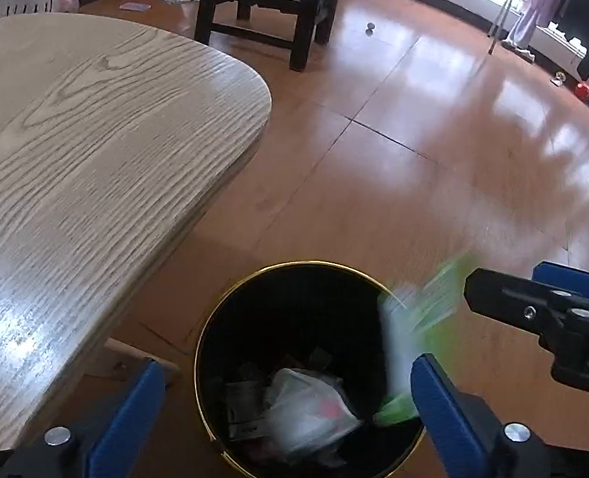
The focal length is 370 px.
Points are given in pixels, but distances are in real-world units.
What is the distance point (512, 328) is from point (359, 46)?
128.8cm

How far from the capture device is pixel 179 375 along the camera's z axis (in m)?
0.533

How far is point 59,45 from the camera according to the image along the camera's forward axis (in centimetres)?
26.6

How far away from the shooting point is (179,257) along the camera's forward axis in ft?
2.183

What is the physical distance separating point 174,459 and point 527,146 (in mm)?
1607

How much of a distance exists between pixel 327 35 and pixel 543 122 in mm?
1208

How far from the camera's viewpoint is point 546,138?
1417 millimetres

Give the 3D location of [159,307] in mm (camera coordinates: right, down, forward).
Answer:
(-236, 117, 600)

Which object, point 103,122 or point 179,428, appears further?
point 179,428

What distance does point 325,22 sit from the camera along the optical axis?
1.285 metres

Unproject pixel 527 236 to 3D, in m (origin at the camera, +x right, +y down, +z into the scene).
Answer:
(0.695, -0.017, 0.934)

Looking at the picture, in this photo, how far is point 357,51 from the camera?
1.402 meters

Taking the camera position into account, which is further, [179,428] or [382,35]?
[382,35]

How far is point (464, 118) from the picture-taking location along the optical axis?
4.141ft

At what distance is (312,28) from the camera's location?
3.496 feet

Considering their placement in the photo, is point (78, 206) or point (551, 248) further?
point (551, 248)

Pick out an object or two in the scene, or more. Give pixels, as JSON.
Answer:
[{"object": "black chair", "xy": [276, 9]}, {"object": "white crumpled wrapper", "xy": [306, 414]}]

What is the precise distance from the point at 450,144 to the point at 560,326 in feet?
3.736
